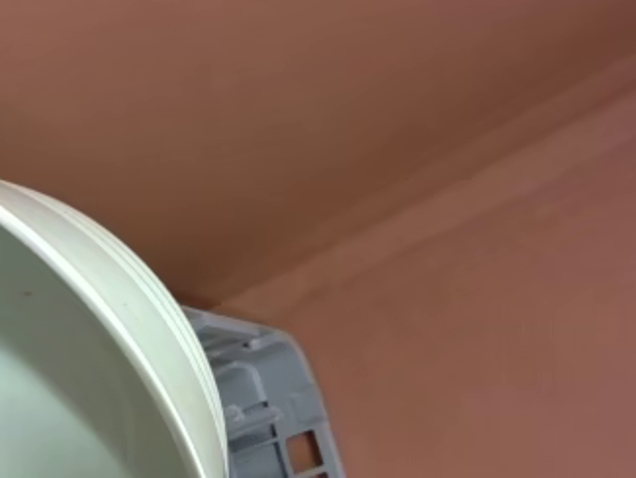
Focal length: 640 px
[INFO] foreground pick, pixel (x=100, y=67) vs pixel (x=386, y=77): pixel (x=100, y=67)
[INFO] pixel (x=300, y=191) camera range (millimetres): 422
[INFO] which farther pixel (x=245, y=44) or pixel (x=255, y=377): pixel (x=255, y=377)
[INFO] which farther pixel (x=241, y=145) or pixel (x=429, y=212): pixel (x=429, y=212)
